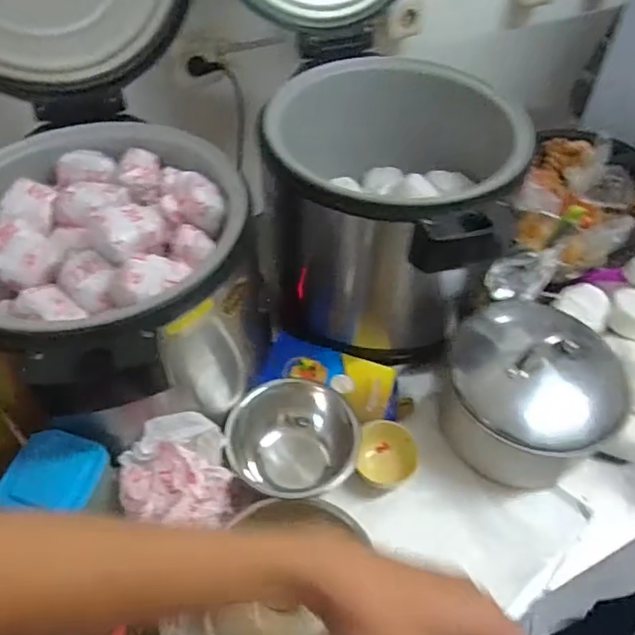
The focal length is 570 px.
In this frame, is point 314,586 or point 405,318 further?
point 405,318

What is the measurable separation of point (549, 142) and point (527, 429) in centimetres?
68.6

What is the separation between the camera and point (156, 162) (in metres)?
0.74

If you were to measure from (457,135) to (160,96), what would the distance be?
538mm

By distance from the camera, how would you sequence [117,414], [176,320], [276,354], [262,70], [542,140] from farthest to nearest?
[542,140], [262,70], [276,354], [117,414], [176,320]

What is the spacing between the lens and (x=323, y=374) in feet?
2.82

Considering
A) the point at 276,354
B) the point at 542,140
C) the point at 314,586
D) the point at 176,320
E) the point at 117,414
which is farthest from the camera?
the point at 542,140

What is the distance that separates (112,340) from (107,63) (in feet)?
1.28

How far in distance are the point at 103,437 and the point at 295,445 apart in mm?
258

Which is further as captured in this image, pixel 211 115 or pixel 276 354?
pixel 211 115

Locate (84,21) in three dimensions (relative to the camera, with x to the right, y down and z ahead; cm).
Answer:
(-27.4, -34.9, 66.6)

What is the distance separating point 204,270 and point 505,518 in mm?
485

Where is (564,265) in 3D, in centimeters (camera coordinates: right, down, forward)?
(41.2, -8.6, 94.5)

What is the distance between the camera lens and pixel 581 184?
1068 millimetres

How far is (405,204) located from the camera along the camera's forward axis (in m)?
0.69

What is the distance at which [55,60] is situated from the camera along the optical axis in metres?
0.68

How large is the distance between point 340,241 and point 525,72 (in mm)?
1009

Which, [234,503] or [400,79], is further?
[400,79]

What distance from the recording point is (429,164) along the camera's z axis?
36.24 inches

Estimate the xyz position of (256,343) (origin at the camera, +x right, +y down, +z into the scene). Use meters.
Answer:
(-0.088, 0.037, 0.818)

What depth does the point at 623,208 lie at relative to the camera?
103.9 centimetres

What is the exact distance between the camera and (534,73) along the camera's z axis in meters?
1.47

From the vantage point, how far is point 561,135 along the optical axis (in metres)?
1.18
